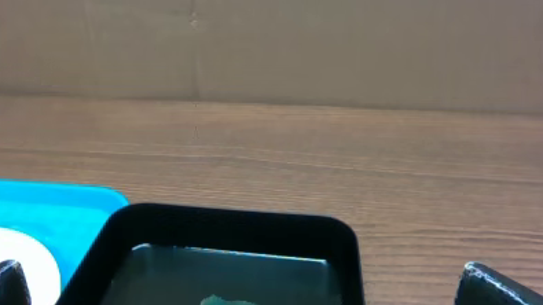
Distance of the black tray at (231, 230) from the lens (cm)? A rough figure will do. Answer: Approximately 35 cm
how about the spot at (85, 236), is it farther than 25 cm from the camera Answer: Yes
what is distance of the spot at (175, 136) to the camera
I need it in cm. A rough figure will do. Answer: Approximately 54 cm
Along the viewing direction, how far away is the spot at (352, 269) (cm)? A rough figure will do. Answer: Approximately 32 cm
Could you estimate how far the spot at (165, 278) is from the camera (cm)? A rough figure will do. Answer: Approximately 34 cm
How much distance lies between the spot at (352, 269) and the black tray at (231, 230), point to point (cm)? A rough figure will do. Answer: Approximately 10 cm
